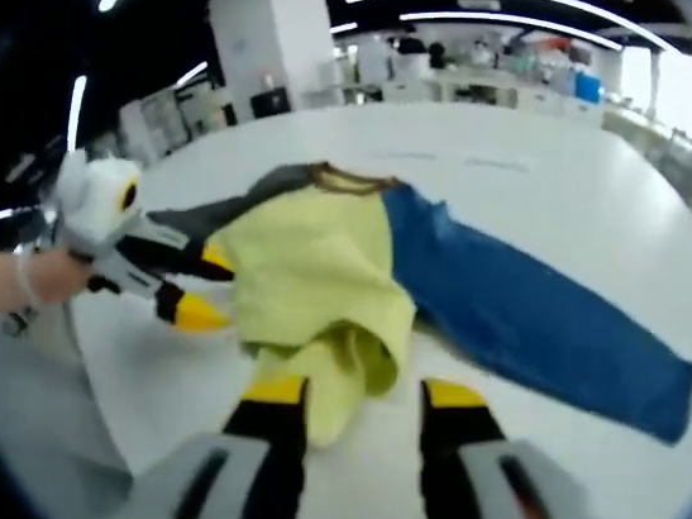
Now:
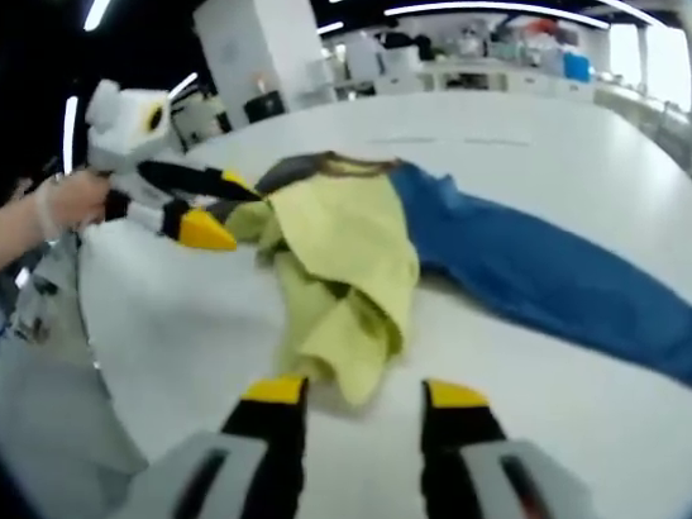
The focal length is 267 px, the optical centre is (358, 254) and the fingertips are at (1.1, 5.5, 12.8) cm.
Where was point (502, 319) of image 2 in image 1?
[481, 368]
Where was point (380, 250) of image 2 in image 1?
[364, 280]
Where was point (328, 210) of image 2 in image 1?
[317, 229]
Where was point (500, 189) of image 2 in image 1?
[495, 218]
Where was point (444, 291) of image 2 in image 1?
[425, 332]
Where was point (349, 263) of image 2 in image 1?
[332, 292]
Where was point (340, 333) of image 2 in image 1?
[315, 373]
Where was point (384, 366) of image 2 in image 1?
[360, 402]
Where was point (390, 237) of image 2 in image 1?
[375, 266]
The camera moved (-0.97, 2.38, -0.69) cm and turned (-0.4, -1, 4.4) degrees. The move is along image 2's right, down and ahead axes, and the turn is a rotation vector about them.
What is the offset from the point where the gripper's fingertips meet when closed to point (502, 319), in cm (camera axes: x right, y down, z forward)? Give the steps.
Same point in image 1: (481, 368)
Lens distortion: too large to triangulate
Estimated depth ≈ 16.3 cm
Right of the camera ≈ 10.1 cm
Down from the camera ≈ 4.5 cm
Offset = (right, down, depth) − fingertips = (10.1, 4.5, 16.3) − (1.1, 5.5, 12.8) = (9.0, -1.0, 3.5) cm
Between the fingers? no
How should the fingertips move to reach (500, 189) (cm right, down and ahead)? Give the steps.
Same point in image 1: (495, 218)
Lens distortion: too large to triangulate
Estimated depth ≈ 27.9 cm
Right of the camera ≈ 16.9 cm
Down from the camera ≈ -7.8 cm
Offset = (right, down, depth) − fingertips = (16.9, -7.8, 27.9) − (1.1, 5.5, 12.8) = (15.8, -13.3, 15.1) cm
Between the fingers? no
